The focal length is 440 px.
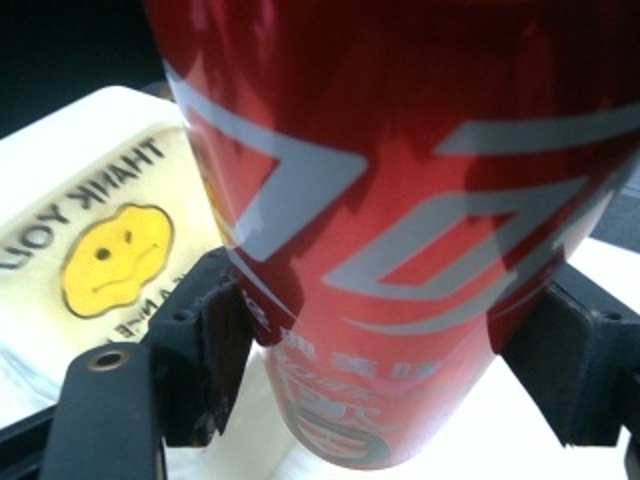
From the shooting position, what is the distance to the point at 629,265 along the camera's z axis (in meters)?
0.37

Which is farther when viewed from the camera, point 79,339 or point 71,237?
point 79,339

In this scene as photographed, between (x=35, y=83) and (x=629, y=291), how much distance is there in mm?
1293

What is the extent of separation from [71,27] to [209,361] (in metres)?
1.35

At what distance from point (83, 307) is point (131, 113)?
0.37m

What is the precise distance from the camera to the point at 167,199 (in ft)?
0.98

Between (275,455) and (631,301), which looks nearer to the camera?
(275,455)

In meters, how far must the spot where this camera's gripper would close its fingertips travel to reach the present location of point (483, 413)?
0.23

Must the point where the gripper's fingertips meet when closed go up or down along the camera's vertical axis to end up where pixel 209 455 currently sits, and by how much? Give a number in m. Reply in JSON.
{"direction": "down", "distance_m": 0.087}

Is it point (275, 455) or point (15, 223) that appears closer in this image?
point (15, 223)

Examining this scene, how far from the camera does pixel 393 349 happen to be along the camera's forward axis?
6.3 cm

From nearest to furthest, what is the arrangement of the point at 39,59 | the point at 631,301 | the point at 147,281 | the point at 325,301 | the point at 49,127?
the point at 325,301 → the point at 147,281 → the point at 631,301 → the point at 49,127 → the point at 39,59

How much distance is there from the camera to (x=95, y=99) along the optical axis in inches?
23.36

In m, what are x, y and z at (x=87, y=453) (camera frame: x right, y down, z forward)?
(-0.026, 0.024, 0.049)

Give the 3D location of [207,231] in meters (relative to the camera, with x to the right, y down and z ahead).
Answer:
(-0.086, -0.007, 0.334)

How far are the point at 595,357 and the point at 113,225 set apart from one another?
0.27m

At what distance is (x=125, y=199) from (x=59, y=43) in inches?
43.69

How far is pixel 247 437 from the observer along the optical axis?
208 millimetres

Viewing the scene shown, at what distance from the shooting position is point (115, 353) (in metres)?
0.07

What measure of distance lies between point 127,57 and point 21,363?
4.544 ft

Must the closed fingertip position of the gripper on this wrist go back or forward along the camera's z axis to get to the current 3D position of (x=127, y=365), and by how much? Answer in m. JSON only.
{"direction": "back", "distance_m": 0.048}

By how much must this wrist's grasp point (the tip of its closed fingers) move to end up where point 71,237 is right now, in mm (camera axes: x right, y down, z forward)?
(-155, -8, 140)

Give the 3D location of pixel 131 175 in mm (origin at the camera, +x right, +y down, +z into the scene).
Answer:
(-117, -40, 272)

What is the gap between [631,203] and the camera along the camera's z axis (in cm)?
136.7

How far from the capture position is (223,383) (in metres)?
0.08

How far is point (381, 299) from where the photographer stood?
55mm

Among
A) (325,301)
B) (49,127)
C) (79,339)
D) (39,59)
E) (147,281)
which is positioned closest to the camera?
(325,301)
